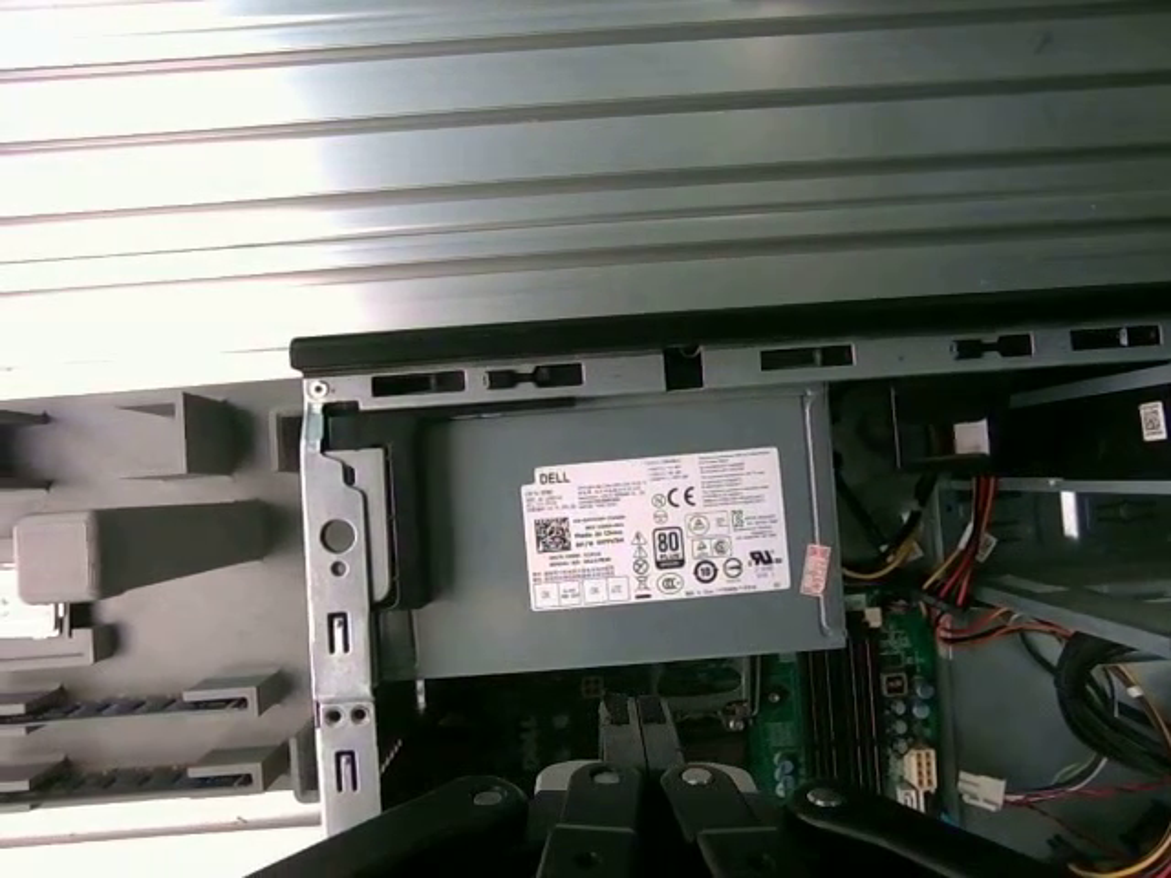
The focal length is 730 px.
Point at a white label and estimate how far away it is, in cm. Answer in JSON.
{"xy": [623, 531], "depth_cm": 21.5}
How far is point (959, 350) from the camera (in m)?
0.21
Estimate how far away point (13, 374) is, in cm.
37.6
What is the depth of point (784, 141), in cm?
38.4
